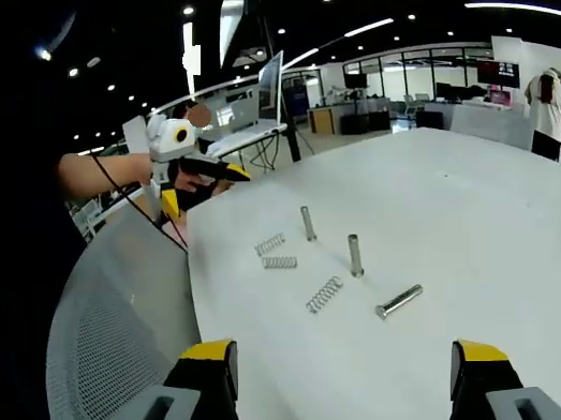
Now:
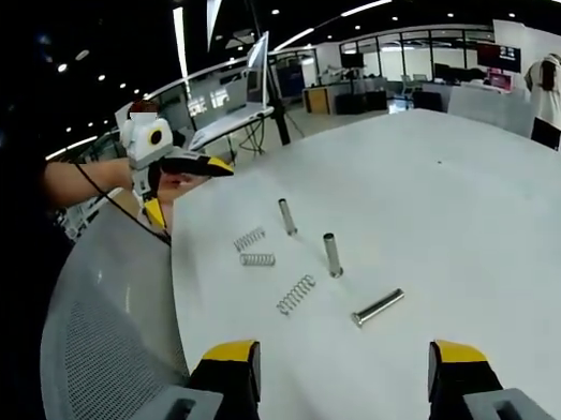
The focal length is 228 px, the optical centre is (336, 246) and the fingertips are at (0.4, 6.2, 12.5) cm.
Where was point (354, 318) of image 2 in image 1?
[378, 311]
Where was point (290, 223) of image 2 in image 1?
[310, 229]
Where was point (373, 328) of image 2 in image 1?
[397, 320]
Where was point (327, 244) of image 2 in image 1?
[351, 245]
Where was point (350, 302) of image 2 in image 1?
[373, 297]
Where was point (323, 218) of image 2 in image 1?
[341, 225]
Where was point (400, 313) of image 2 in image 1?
[421, 306]
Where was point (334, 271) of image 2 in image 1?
[355, 271]
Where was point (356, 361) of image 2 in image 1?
[382, 351]
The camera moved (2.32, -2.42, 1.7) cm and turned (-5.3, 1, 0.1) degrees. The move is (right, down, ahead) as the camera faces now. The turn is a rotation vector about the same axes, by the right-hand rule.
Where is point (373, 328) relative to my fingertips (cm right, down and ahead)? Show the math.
Same point in image 1: (397, 320)
Lens distortion: small
With the camera's turn undone = (397, 320) rotated by (5.3, -1, -0.1) degrees = (391, 297)
Disparity in y = 297 - 328 = -31 px
Pixels from centre = 297 - 246 = 51 px
Depth = (focal length * move down - pixels from centre * move ahead) / disparity = (228 * (-2.42) - 51 * 1.7) / (-31) = (-551.76 - 86.7) / (-31) = -638.46 / (-31) = 20.6 cm
Right of the camera: about 3.6 cm
Down from the camera: about 7.9 cm
From the fingertips = (right, down, depth) - fingertips = (3.6, 7.9, 20.6) - (0.4, 6.2, 12.5) = (3.2, 1.7, 8.1) cm
If I closed now, would that point be between the fingertips? no
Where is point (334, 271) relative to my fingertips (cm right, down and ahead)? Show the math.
Same point in image 1: (355, 271)
Lens distortion: small
With the camera's turn undone = (355, 271) rotated by (5.3, -1, -0.1) degrees = (351, 250)
Disparity in y = 250 - 271 = -21 px
Pixels from centre = 250 - 246 = 4 px
Depth = (focal length * move down - pixels from centre * move ahead) / disparity = (228 * (-2.42) - 4 * 1.7) / (-21) = (-551.76 - 6.8) / (-21) = -558.56 / (-21) = 26.6 cm
Right of the camera = (x - centre x) * depth / focal length = (334 - 336) * 26.6 / 228 = -0.2 cm
Down from the camera = (y - centre y) * depth / focal length = (271 - 246) * 26.6 / 228 = 2.9 cm
From the fingertips = (right, down, depth) - fingertips = (-0.2, 2.9, 26.6) - (0.4, 6.2, 12.5) = (-0.6, -3.3, 14.1) cm
If I closed now, would that point be between the fingertips? no
